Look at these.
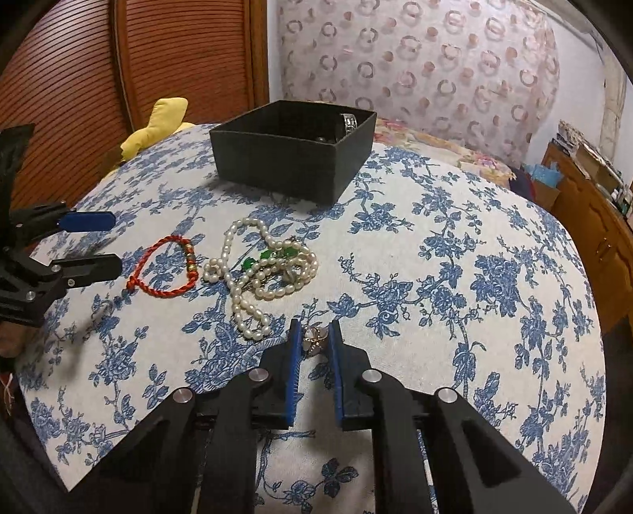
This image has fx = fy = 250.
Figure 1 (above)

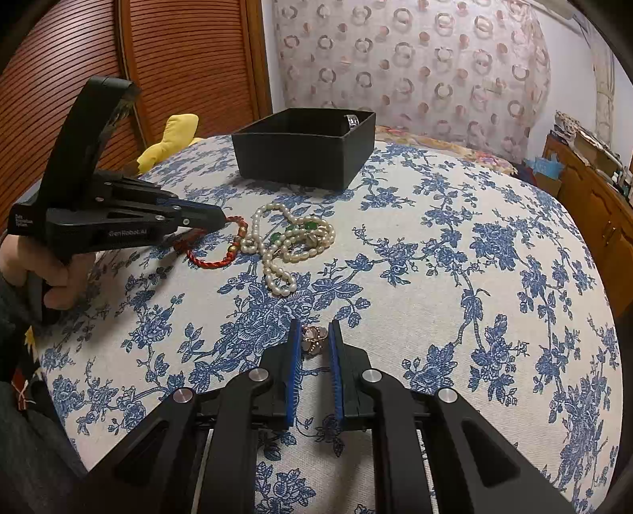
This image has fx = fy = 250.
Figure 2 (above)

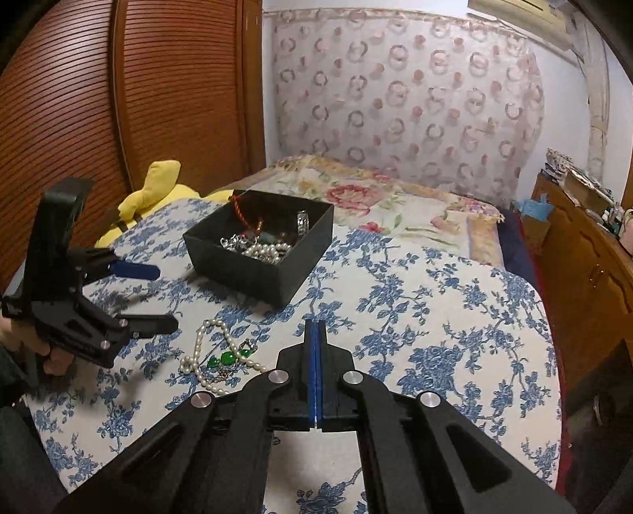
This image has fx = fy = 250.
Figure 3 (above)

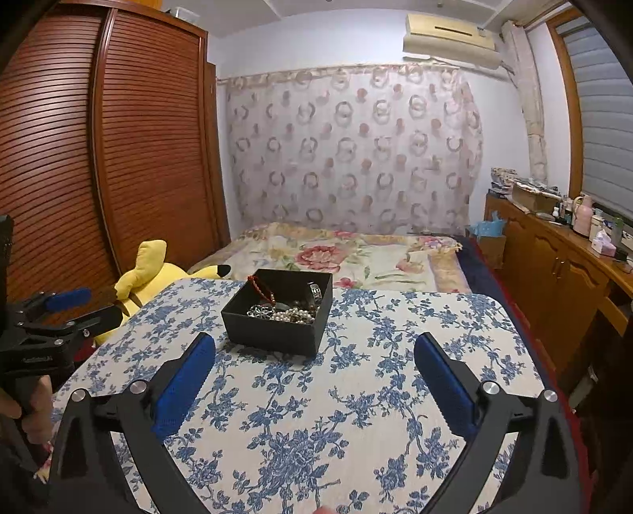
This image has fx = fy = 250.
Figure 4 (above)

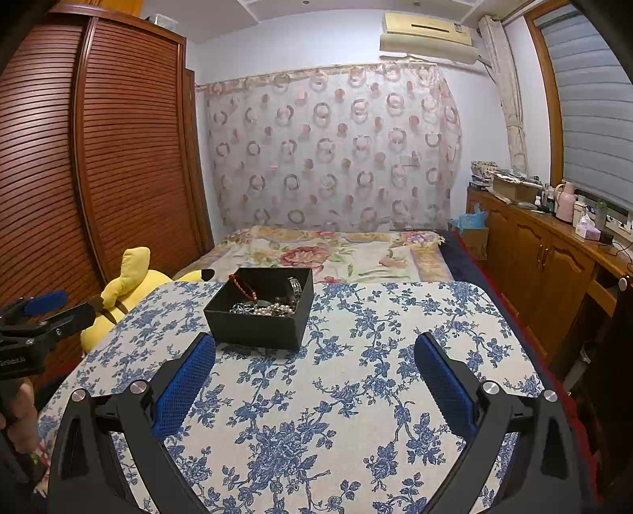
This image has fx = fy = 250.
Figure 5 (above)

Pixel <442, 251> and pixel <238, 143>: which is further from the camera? Pixel <238, 143>
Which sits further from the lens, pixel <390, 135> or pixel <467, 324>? Pixel <390, 135>
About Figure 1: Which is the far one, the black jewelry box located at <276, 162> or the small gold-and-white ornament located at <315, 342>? The black jewelry box
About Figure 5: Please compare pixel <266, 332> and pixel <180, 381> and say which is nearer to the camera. Pixel <180, 381>
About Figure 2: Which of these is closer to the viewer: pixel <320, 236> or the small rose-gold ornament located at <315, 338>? The small rose-gold ornament located at <315, 338>
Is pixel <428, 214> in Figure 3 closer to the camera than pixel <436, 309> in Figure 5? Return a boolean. False
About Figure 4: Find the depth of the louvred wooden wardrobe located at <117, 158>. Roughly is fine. Roughly 664 mm
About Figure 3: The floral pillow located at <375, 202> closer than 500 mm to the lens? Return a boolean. False
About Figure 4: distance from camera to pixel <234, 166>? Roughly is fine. Roughly 2216 mm
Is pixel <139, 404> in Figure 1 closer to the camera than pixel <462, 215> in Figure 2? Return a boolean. True
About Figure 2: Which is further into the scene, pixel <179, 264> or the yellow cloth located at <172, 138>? The yellow cloth located at <172, 138>
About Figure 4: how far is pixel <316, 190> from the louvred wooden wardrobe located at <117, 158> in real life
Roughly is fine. Roughly 1694 mm
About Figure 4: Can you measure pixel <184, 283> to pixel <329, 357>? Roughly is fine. Roughly 379 mm
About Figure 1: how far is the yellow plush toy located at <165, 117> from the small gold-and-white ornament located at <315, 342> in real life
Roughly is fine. Roughly 707 mm
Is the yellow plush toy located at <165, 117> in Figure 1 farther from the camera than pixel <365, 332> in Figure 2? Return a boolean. True
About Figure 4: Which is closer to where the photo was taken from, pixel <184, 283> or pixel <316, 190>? Pixel <184, 283>
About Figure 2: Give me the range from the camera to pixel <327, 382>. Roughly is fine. Roughly 111 mm
